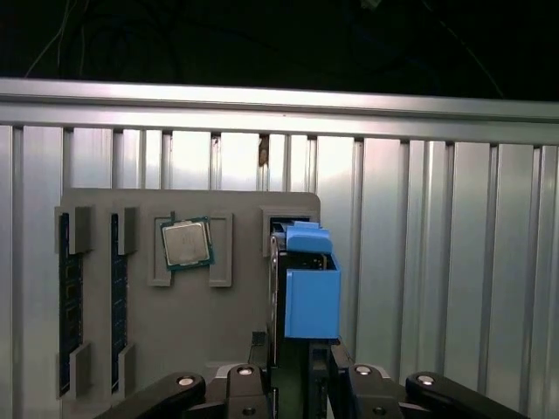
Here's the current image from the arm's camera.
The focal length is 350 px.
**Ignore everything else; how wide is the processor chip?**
around 36 mm

